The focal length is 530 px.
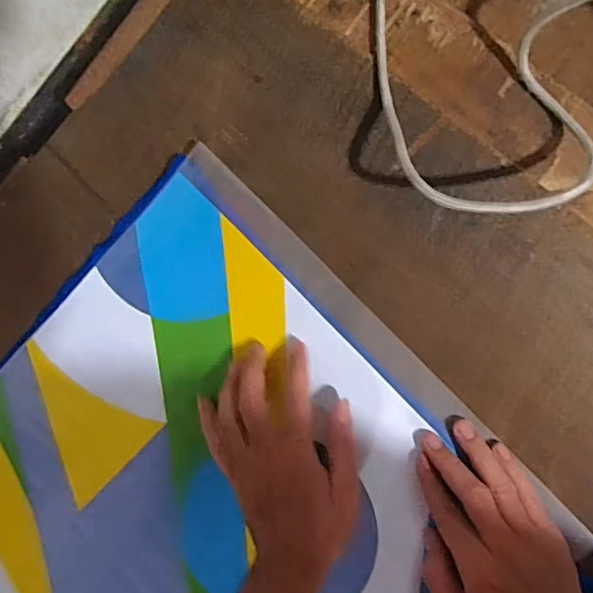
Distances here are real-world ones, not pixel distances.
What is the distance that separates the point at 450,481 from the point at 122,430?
27.6cm

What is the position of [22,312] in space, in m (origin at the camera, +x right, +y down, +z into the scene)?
(-0.251, 0.014, 0.506)

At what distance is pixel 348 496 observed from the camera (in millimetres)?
388

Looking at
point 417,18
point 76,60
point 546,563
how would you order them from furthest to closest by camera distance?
point 76,60 > point 417,18 > point 546,563

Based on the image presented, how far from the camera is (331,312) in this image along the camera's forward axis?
42.4 cm

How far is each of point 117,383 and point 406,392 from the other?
0.247 meters

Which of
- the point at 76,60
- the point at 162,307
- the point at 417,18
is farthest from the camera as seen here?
the point at 76,60

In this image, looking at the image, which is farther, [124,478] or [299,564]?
[124,478]

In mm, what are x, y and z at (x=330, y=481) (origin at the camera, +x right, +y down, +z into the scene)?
(26, 135, 388)

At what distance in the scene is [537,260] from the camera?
38.7cm

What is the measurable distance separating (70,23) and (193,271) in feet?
0.927

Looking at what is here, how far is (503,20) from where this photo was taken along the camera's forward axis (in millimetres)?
387

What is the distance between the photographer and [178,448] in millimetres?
464

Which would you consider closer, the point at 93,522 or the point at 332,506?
the point at 332,506

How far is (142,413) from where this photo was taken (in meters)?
0.465

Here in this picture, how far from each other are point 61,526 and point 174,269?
9.78 inches

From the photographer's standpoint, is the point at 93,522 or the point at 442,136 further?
the point at 93,522

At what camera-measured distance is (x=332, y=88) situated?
41.9 centimetres

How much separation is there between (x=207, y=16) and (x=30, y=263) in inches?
10.65

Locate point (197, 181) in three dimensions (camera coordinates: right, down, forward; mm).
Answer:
(-80, -95, 442)

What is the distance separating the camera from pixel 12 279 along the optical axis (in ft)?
1.664

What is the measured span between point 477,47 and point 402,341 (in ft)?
0.763

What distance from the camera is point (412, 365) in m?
0.414
